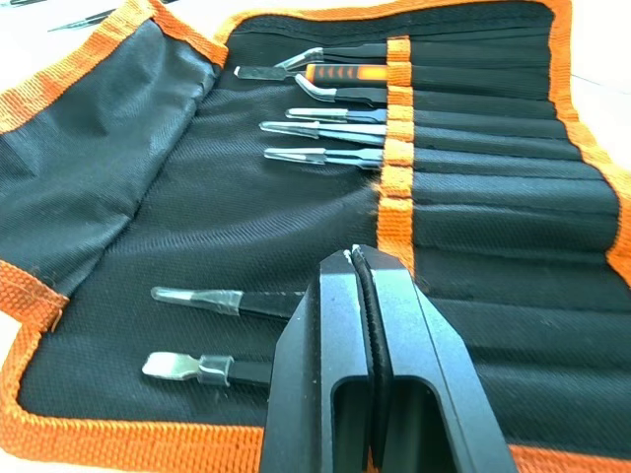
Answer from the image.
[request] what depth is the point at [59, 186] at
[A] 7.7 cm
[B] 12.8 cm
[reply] [B]
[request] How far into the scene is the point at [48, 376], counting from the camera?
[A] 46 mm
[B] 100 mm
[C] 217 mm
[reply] [B]
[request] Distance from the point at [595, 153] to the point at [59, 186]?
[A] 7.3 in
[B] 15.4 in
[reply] [A]
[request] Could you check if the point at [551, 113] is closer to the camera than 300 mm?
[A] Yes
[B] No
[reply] [A]
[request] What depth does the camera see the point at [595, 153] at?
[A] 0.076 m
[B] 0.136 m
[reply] [B]
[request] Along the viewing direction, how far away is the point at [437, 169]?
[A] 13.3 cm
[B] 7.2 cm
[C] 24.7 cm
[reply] [A]
